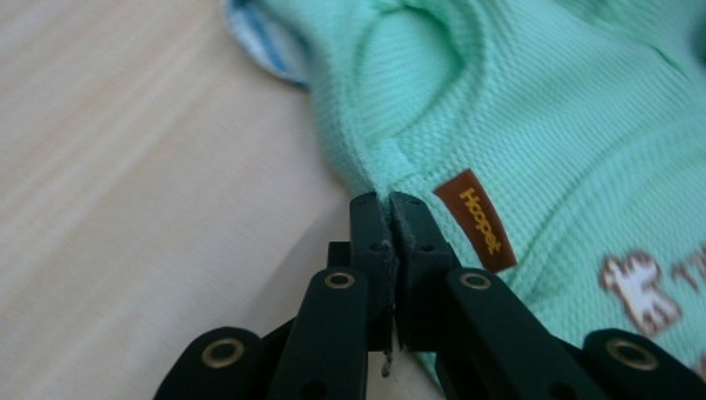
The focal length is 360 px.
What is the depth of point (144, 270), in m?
0.11
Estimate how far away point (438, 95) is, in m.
0.12
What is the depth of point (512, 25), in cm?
11.3
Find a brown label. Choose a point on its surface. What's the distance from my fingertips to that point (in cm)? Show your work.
Where the fingertips would meet: at (385, 220), depth ≈ 11.2 cm
Brown label: at (462, 194), depth ≈ 9.7 cm
Forward = object depth - fingertip depth = 9.7 - 11.2 = -1.5 cm
Right of the fingertips ≈ 1.9 cm
Down from the fingertips ≈ -0.8 cm
Distance = √(forward² + right² + down²) = √((-1.5)² + 1.9² + (-0.8)²) = 2.5 cm
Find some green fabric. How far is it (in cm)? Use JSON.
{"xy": [540, 94], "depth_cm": 11.2}
